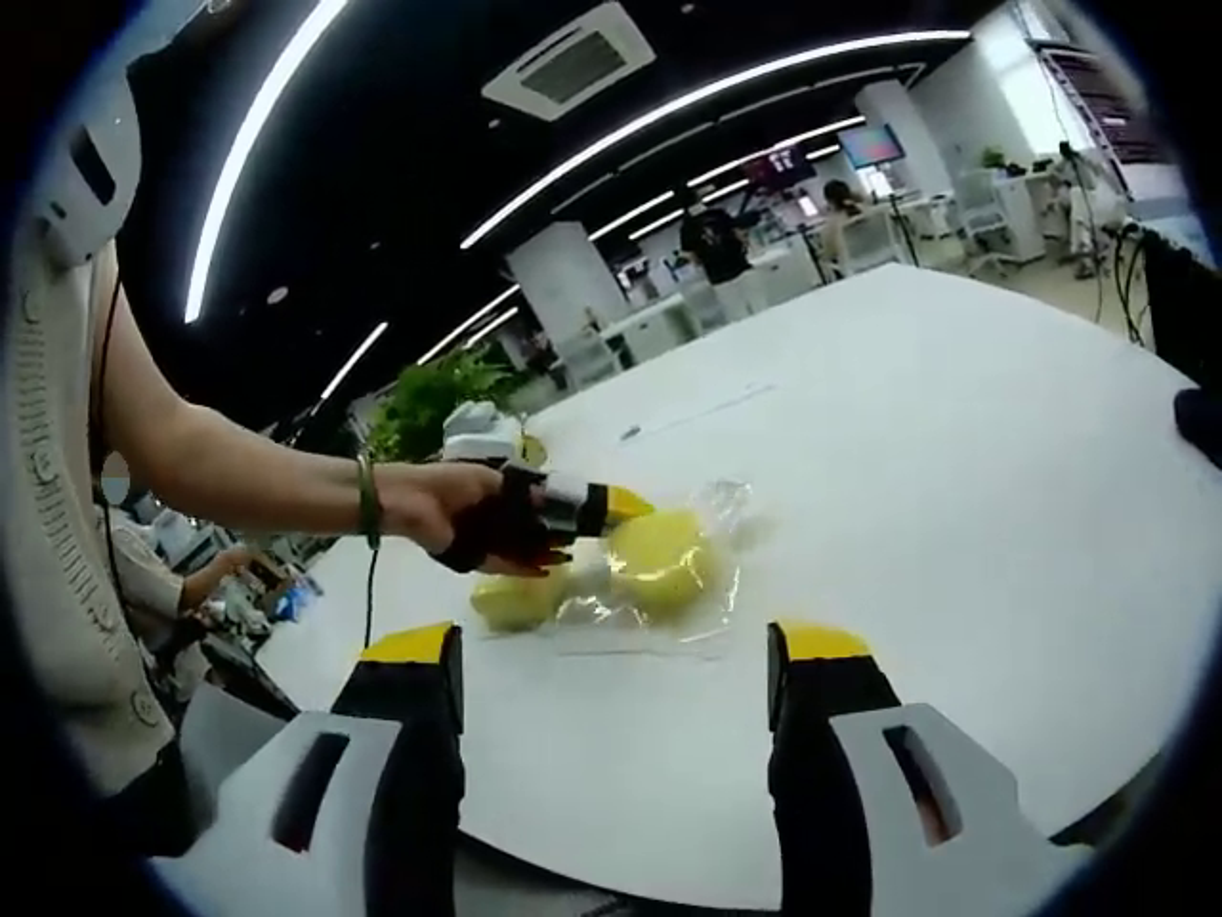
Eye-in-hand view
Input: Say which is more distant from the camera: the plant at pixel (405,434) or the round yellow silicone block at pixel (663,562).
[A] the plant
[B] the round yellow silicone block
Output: A
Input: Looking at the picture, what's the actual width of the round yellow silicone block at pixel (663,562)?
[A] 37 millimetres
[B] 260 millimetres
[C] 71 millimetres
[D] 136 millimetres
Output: C
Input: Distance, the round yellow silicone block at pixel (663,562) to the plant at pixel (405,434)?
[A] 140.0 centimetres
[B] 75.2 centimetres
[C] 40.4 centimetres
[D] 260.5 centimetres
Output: B
